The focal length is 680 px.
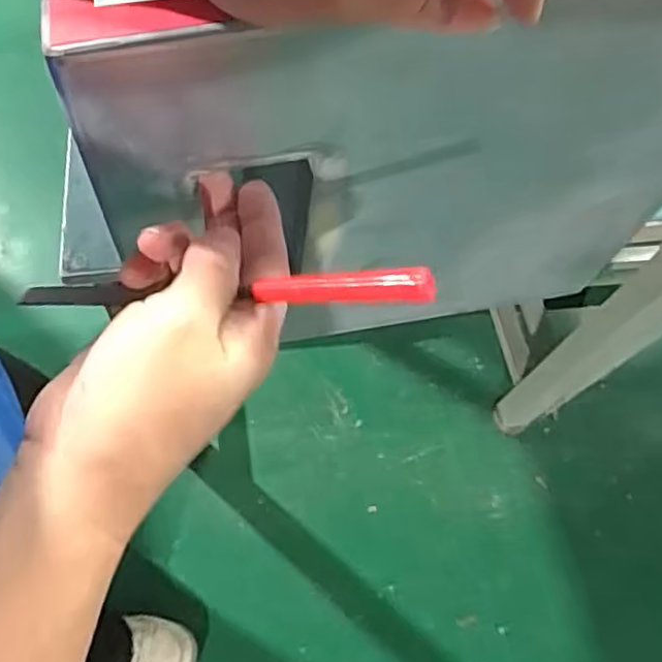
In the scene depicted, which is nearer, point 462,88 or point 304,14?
point 304,14

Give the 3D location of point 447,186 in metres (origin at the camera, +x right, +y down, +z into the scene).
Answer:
(0.054, -0.074, 0.333)

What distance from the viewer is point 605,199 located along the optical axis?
383mm

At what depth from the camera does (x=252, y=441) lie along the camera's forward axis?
3.953 ft

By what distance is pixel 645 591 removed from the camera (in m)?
1.21

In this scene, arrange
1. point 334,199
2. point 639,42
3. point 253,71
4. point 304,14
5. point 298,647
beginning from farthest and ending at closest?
point 298,647, point 334,199, point 639,42, point 253,71, point 304,14

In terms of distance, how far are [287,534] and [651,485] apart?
1.908 feet

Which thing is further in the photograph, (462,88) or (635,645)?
(635,645)

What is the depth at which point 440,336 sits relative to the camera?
4.246 ft

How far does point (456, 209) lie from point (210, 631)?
91.2cm

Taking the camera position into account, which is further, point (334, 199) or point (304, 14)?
point (334, 199)

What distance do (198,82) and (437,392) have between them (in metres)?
1.08

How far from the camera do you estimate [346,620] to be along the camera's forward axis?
3.718ft

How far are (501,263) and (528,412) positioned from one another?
83.6cm

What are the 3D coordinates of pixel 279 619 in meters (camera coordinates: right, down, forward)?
(-0.091, 0.380, 1.115)

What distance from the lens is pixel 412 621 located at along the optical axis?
1.15m

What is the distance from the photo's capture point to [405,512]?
3.956 ft

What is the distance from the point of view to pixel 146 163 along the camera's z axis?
25.4 cm

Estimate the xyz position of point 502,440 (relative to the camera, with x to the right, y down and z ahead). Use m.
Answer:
(0.261, 0.146, 1.248)

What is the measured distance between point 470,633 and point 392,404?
1.054ft

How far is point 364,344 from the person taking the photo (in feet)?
4.20

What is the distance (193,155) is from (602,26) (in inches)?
6.20

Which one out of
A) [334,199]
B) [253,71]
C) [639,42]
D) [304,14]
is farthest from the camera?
[334,199]
